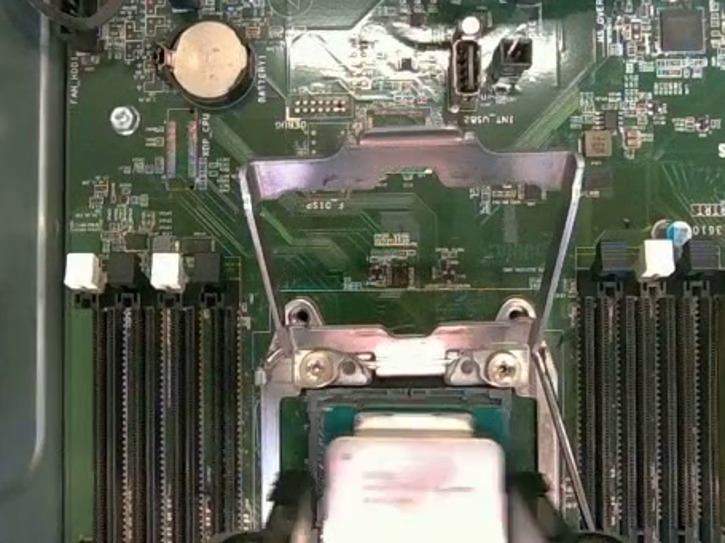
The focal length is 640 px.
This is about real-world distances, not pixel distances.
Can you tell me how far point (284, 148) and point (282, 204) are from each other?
0.048 feet

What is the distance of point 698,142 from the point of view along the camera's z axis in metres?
0.161

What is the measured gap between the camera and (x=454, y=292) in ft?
0.535

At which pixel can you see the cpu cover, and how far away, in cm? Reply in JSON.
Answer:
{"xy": [415, 152], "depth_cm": 16.3}

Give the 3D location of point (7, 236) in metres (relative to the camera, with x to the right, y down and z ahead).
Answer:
(-0.083, -0.008, 0.147)

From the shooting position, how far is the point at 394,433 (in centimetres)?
15.9

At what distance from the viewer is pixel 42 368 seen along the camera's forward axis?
0.161 metres

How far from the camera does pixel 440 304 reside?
16.3 centimetres

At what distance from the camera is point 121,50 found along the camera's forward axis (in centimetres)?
16.6

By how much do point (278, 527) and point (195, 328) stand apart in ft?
0.196

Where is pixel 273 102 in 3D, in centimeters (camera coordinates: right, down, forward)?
(-2.3, -4.4, 16.5)

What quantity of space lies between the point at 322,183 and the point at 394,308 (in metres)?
0.037

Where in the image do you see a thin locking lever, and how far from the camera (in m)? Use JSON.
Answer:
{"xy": [571, 459], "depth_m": 0.161}

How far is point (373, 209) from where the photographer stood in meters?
0.164

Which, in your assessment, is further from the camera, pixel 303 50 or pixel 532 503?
pixel 303 50

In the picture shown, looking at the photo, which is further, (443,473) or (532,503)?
(443,473)

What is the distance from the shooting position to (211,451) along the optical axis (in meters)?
0.164
